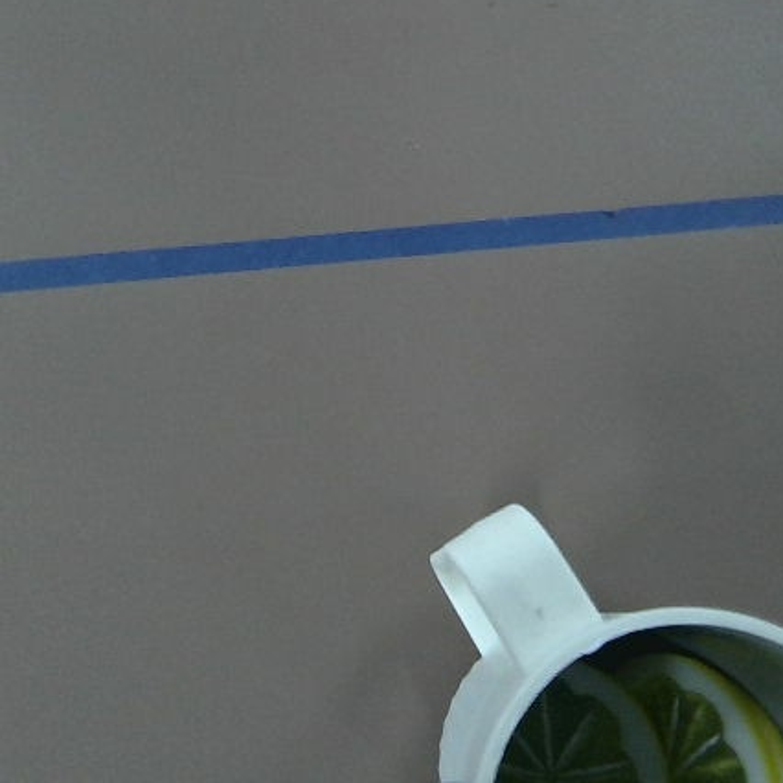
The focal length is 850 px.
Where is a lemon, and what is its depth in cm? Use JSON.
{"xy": [728, 756], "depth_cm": 21.4}
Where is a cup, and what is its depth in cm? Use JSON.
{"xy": [532, 620], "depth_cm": 19.3}
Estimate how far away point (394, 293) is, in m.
0.269
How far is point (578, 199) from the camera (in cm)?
27.6
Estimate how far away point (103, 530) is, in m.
0.254
